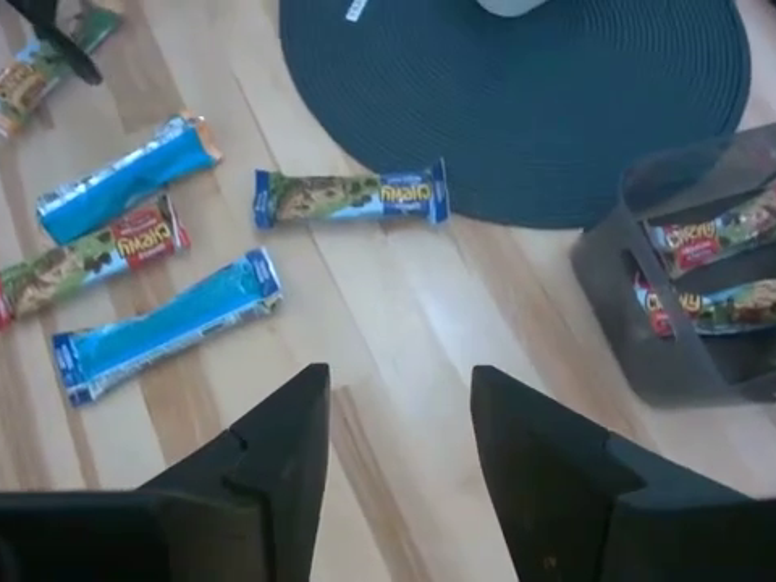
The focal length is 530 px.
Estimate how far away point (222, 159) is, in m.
0.371
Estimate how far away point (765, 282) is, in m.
0.327
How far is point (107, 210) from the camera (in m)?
0.336
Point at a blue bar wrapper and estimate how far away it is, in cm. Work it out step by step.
Position in the image: (101, 354)
Edge pixels: (61, 374), (278, 281)
Apparent size = √((278 - 61)² + (374 - 281)²) = 236 px
Actual size ≈ 13.6 cm
Distance from the camera = focal length × actual size / apparent size = 530 × 13.6 / 236 = 30.5 cm
